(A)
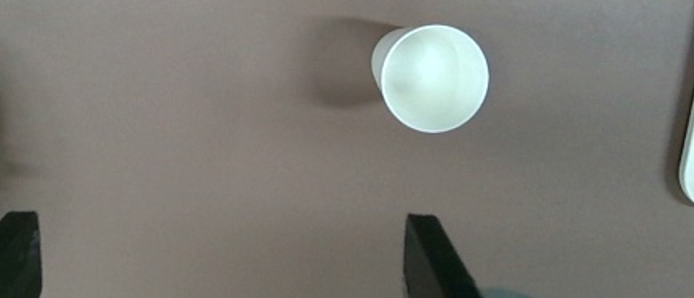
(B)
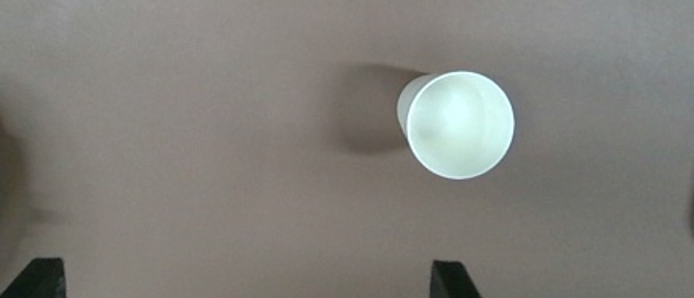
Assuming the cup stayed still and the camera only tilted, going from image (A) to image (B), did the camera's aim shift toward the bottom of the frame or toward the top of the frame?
toward the top of the frame
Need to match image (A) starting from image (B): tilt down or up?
down
